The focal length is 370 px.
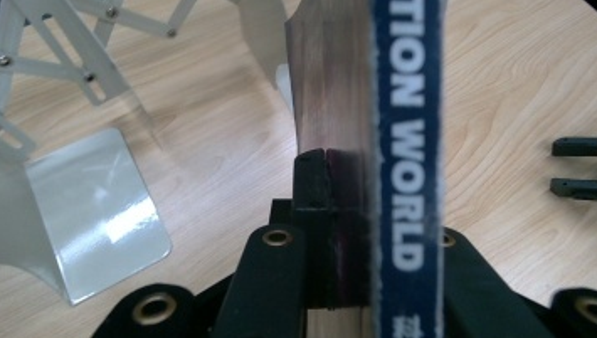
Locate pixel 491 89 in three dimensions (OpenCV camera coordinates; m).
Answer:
(0.213, -0.087, 0.397)

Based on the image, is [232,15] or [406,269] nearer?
[406,269]

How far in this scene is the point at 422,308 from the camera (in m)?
0.05

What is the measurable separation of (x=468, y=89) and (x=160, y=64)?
33.0 centimetres

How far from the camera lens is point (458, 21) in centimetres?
43.2

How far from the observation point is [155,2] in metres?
0.40

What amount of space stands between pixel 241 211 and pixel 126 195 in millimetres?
100

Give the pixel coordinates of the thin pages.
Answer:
(333,89)

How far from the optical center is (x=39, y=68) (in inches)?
10.36

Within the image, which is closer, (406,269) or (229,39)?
(406,269)

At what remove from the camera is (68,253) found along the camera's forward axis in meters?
0.30

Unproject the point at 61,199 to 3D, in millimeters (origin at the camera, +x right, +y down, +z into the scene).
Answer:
(-204, 26, 314)

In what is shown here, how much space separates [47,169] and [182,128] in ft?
0.39

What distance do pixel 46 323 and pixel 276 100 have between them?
0.27 meters

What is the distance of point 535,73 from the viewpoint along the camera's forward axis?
41.1 centimetres

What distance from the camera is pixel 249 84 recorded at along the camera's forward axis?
0.37m

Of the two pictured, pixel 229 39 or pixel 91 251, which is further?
pixel 229 39

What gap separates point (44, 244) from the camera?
0.974 feet
